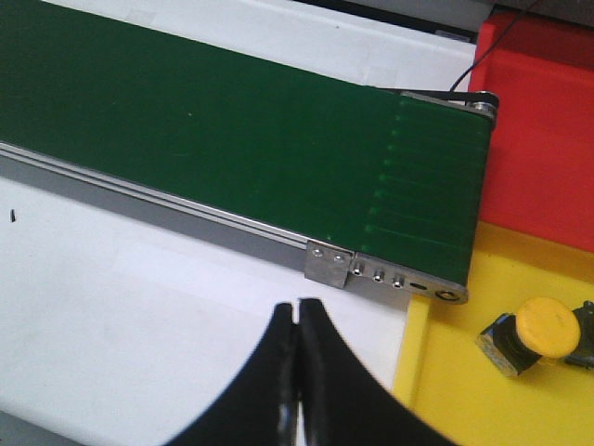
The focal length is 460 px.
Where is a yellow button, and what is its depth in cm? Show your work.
Location: (548, 327)
Opposite edges: (516, 327), (578, 327)
Size in the image = 578 - 516 = 62 px
Physical size: about 3.7 cm
Distance from the camera = focal length * physical size / size in the image = 460 * 3.7 / 62 = 27.5 cm
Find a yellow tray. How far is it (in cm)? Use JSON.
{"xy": [446, 381], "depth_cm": 34.3}
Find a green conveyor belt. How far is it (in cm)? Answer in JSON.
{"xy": [364, 169], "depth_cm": 35.0}
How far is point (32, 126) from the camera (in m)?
0.36
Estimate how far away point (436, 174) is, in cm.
34.9
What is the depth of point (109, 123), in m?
0.36
